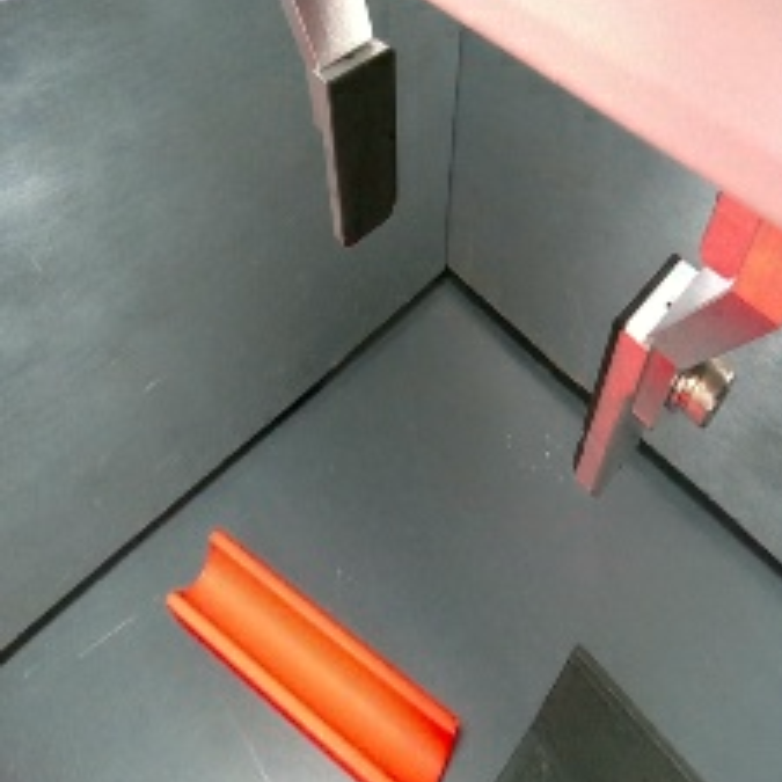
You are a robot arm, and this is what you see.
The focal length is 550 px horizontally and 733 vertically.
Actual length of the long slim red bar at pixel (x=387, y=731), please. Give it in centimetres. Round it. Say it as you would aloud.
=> Fifteen centimetres
